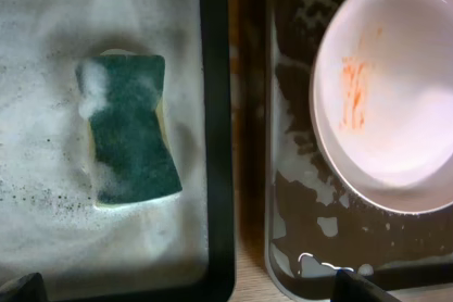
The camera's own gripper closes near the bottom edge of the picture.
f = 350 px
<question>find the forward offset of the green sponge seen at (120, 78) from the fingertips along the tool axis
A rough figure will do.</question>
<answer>roughly 5 inches</answer>
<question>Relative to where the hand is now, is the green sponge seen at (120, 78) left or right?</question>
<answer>left</answer>
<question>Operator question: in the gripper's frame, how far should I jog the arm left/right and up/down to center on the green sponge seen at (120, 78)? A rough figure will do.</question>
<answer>2 inches left and 1 inch up</answer>
